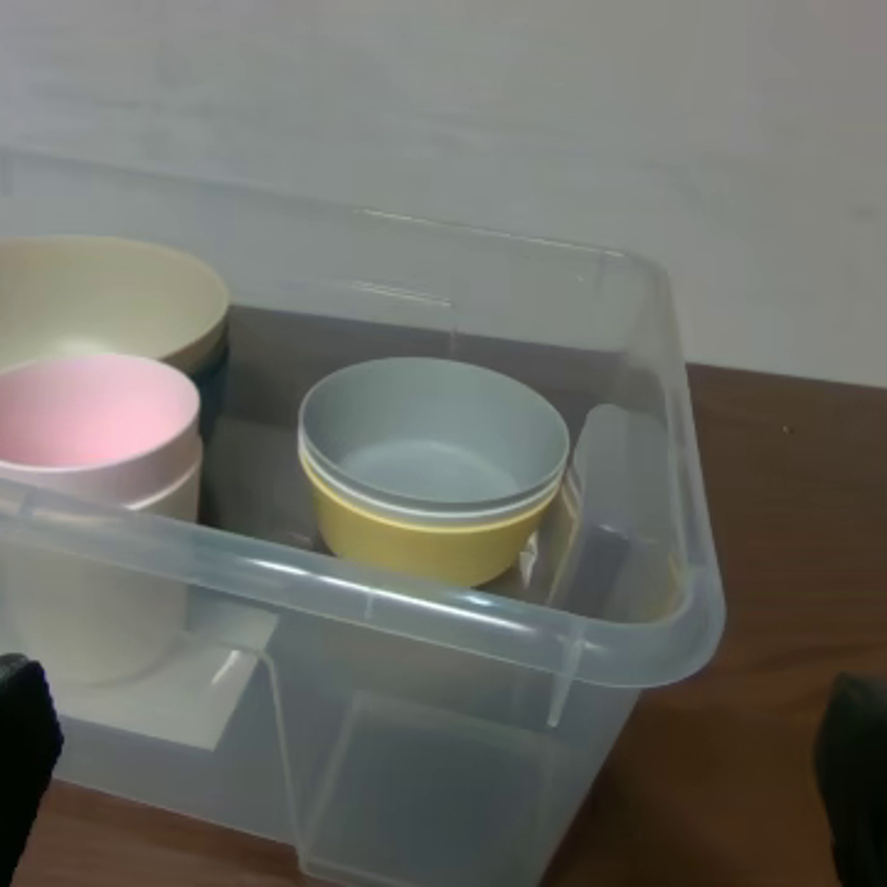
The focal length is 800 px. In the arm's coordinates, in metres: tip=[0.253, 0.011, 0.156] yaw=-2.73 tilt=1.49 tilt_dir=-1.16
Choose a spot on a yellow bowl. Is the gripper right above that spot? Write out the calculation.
Yellow bowl: at (461, 555)
Where the gripper would land: below the picture
Gap right in the picture ≈ 0.020 m
Gap up in the picture ≈ 0.183 m
Picture right, in the arm's axes = (cos(yaw), sin(yaw)) = (cos(-2.73), sin(-2.73)) = (-0.916, -0.400)
Picture up, in the arm's axes = (-sin(yaw), cos(yaw)) = (0.400, -0.916)
Move = gap right × picture right + gap up × picture up = 0.020 × (-0.916, -0.400) + 0.183 × (0.400, -0.916) = (0.055, -0.176) m
Goal = tip + move = (0.253, 0.011) + (0.055, -0.176) = (0.308, -0.165) m
Distance to move = √(0.055² + (-0.176)²) = 0.184 m
Lined up (within 0.02 m)? 0.184 ≥ 0.02, so no
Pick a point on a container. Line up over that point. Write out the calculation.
Container: at (373, 718)
Where the gripper would land: below the picture
Gap right in the picture ≈ -0.008 m
Gap up in the picture ≈ 0.067 m
Picture right, in the arm's axes = (cos(yaw), sin(yaw)) = (cos(-2.73), sin(-2.73)) = (-0.916, -0.400)
Picture up, in the arm's axes = (-sin(yaw), cos(yaw)) = (0.400, -0.916)
Move = gap right × picture right + gap up × picture up = -0.008 × (-0.916, -0.400) + 0.067 × (0.400, -0.916) = (0.034, -0.058) m
Goal = tip + move = (0.253, 0.011) + (0.034, -0.058) = (0.287, -0.047) m
Distance to move = √(0.034² + (-0.058)²) = 0.067 m
Lined up before moving (within 0.02 m)? 0.067 ≥ 0.02, so no
